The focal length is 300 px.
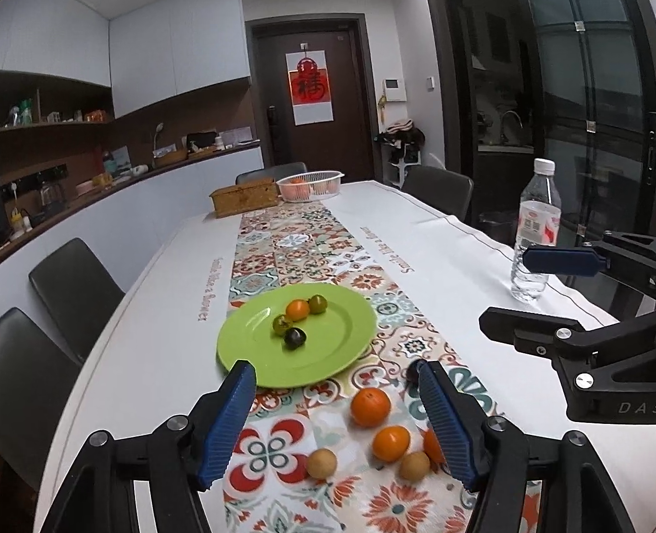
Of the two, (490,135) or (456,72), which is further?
(490,135)

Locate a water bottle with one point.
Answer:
(536, 232)

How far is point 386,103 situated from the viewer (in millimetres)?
2178

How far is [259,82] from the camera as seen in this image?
200.6cm

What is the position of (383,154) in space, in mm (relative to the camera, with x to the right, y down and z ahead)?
(460, -956, 2355)

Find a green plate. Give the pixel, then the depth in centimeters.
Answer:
(322, 361), 33.9 centimeters

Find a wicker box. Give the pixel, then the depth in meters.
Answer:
[243, 199], 1.079 meters

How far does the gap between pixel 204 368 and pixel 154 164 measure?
213.7 centimetres

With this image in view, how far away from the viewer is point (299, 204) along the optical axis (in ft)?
3.519

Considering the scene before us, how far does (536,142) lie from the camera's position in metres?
1.166

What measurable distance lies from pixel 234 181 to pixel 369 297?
1748mm

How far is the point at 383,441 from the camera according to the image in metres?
0.218

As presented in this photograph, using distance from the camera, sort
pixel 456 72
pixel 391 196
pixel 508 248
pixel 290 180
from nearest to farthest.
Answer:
pixel 508 248
pixel 391 196
pixel 290 180
pixel 456 72

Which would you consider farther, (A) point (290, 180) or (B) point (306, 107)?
(B) point (306, 107)

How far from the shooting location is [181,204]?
189.0 centimetres

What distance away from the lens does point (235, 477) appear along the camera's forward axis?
21.8 cm

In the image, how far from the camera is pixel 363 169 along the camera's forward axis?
2.562 m

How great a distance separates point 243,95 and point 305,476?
2356 mm

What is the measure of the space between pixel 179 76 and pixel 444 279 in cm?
205.7

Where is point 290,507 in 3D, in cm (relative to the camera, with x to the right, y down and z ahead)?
(-3.4, 20.4, 18.9)
